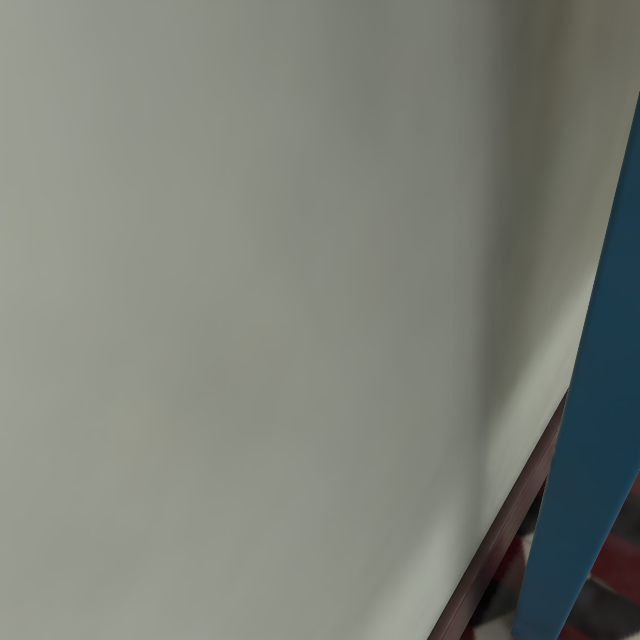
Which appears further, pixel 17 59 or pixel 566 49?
pixel 566 49

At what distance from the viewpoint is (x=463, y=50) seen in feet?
0.523

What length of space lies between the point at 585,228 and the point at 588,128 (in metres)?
0.095

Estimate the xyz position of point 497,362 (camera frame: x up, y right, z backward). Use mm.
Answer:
(-23, 95, -316)

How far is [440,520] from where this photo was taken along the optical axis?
1.135 ft

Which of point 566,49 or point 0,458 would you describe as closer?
point 0,458

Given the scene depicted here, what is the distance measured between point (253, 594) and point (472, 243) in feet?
0.463

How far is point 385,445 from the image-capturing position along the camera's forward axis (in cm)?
22.4

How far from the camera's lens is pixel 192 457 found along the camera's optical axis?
0.424 feet

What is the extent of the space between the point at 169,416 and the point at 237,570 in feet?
0.229

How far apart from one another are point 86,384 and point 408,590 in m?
0.303

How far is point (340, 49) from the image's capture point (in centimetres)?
11.9

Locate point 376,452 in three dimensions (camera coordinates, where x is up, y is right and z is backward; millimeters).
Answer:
(-49, 21, -219)

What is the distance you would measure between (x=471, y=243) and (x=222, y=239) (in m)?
0.131

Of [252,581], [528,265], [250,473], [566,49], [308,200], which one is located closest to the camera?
[308,200]

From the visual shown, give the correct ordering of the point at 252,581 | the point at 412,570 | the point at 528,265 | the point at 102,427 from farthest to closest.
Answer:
the point at 412,570
the point at 528,265
the point at 252,581
the point at 102,427

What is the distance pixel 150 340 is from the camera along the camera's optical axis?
10.6 centimetres

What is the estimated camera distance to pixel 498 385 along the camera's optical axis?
0.337 meters

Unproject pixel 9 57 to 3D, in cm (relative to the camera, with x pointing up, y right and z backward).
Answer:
(3.1, -3.7, -7.1)

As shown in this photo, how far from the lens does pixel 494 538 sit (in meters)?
0.498

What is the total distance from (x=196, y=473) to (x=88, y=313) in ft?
0.176

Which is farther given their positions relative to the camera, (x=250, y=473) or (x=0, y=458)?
(x=250, y=473)

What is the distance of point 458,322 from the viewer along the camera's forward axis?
0.240 metres
